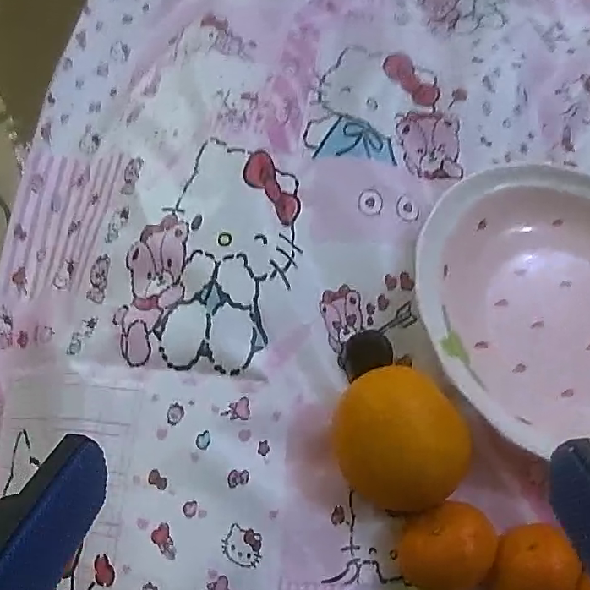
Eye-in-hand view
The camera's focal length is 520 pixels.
in the photo, does the patterned cloth at (x=343, y=30) have to go down or up to get to the orange at (x=399, y=438)? Answer: Down.
Is the width of the orange at (x=399, y=438) over 10 cm? Yes or no? Answer: No.
To reach the patterned cloth at (x=343, y=30), which is stationary, would the orange at (x=399, y=438) move closer to the camera or farther from the camera? Answer: Farther.
